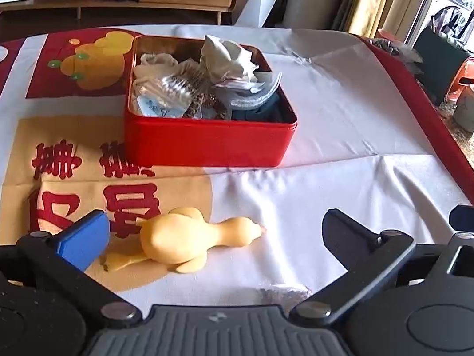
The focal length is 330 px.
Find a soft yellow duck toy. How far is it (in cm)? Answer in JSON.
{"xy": [179, 239], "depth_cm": 24.6}
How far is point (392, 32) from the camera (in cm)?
169.3
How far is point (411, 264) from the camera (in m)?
0.076
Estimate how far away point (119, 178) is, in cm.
31.9
